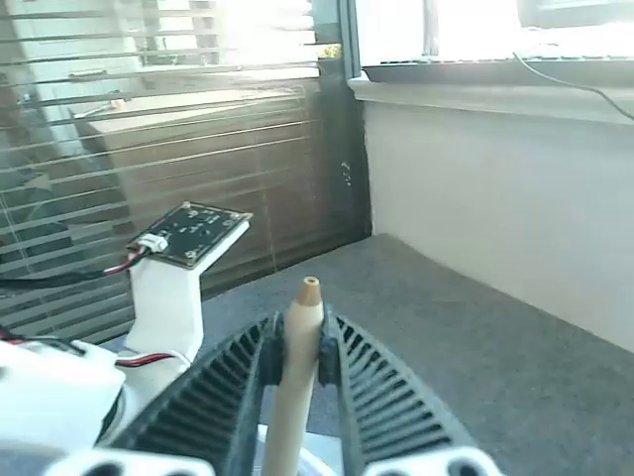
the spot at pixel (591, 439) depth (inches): 15
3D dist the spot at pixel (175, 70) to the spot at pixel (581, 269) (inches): 22
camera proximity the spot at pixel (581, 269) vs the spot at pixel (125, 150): spot at pixel (581, 269)
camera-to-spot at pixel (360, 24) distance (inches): 27
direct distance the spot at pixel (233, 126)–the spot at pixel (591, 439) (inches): 22
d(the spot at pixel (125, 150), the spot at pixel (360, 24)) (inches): 15
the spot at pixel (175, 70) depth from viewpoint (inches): 23
